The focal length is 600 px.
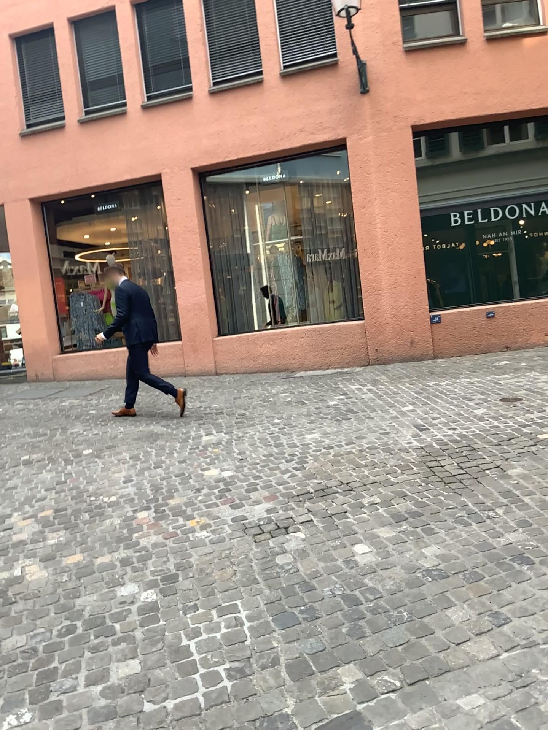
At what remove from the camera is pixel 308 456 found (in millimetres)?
4656

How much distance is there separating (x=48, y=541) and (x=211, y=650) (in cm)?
162

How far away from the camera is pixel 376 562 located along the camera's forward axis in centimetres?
291

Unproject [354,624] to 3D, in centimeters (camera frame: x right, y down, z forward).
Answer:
(33, 109, 245)

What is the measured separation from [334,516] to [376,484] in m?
0.53

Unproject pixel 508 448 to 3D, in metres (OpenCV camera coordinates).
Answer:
(1.70, 0.66, 4.36)

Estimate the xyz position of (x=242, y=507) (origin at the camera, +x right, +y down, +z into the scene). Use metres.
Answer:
(-0.19, 0.95, 3.79)

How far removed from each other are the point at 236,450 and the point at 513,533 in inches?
96.3

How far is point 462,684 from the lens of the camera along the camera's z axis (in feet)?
6.76

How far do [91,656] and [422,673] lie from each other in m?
1.29

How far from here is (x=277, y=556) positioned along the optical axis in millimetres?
3102

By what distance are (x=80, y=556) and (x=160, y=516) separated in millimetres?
578

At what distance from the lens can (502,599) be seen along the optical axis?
2.50m

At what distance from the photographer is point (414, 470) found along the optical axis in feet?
13.5

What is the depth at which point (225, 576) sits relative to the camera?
295 cm

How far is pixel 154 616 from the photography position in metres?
2.66

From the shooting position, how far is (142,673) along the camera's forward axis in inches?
90.0
